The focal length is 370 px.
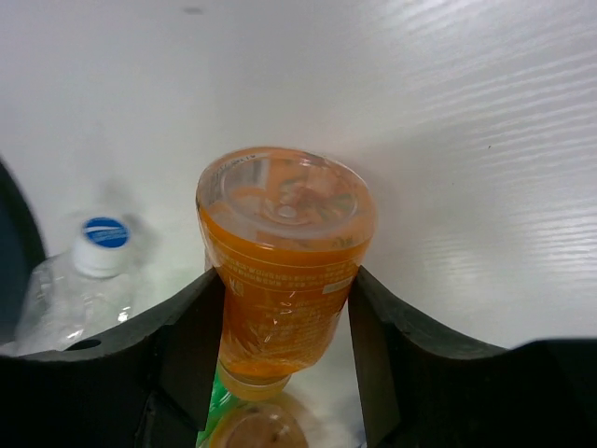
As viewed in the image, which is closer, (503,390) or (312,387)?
(503,390)

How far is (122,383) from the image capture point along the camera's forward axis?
63 millimetres

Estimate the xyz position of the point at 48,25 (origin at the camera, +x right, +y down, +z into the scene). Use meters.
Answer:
(-0.145, -0.116, 0.211)

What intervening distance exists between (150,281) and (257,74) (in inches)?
6.30

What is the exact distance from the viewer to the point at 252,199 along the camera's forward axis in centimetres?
13.4

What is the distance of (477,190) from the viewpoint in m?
0.170

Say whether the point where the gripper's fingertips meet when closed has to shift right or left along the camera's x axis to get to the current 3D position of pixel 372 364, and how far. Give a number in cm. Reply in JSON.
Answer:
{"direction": "right", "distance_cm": 2.5}

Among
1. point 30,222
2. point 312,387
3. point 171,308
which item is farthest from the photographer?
point 30,222

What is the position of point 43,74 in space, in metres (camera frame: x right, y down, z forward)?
(-0.158, -0.094, 0.224)

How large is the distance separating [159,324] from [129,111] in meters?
0.169

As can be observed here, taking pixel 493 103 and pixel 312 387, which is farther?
pixel 312 387

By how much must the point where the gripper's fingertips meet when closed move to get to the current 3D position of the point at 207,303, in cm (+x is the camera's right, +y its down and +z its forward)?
(-2.5, 0.6, -3.1)

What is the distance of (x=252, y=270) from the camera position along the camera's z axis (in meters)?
0.117

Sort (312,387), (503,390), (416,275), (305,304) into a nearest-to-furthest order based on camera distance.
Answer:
(503,390), (305,304), (416,275), (312,387)

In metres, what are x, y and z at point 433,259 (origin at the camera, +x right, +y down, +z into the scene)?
(0.068, 0.017, 0.188)

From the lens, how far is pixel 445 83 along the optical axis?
0.521 ft

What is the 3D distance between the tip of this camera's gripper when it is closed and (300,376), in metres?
0.125

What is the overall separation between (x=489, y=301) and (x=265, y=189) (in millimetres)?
130

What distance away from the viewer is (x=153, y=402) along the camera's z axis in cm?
7.6

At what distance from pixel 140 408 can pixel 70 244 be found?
9.66 inches

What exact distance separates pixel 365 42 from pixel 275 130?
0.059m

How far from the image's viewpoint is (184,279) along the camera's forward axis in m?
0.247

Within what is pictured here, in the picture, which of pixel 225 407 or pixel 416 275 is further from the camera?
pixel 225 407

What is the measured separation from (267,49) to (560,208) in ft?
0.504

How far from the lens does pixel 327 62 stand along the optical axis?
0.560 ft

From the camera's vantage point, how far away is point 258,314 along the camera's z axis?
0.417 ft

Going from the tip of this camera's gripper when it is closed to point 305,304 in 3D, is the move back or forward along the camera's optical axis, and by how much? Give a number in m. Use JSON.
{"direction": "back", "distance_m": 0.026}
